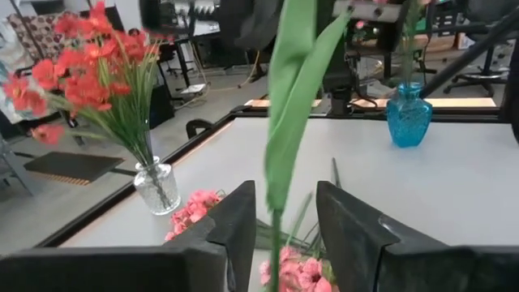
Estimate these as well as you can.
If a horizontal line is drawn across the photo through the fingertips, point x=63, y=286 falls below it.
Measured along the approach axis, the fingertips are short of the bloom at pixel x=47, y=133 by 7.9 inches.
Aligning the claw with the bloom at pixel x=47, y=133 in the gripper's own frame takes 10.6 inches left and 1.3 inches down.
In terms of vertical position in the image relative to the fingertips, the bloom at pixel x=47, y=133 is further up.
